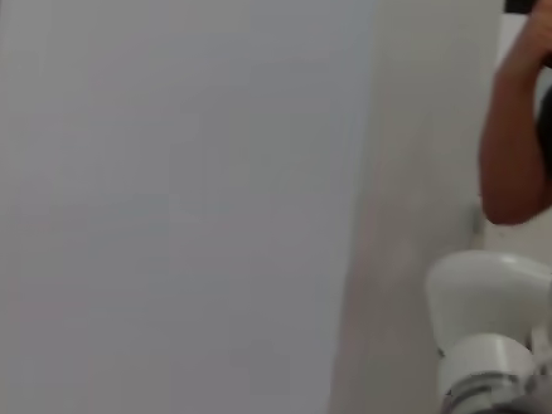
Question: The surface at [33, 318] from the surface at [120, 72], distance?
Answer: The distance of the surface at [33, 318] from the surface at [120, 72] is about 262 mm.

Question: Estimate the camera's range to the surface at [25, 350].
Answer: The depth of the surface at [25, 350] is 762 mm.

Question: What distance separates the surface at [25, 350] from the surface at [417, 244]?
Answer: The straight-line distance between the surface at [25, 350] and the surface at [417, 244] is 877 mm.

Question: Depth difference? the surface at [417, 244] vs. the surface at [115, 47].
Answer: The surface at [417, 244] is farther from the camera than the surface at [115, 47] by 704 mm.

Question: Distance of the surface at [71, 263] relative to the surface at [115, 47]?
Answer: A string stretched from the surface at [115, 47] to the surface at [71, 263] would measure 223 mm.

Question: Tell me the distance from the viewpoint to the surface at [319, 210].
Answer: The estimated depth of the surface at [319, 210] from the camera is 771 mm.

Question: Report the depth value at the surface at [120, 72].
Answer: The surface at [120, 72] has a depth from the camera of 765 mm.

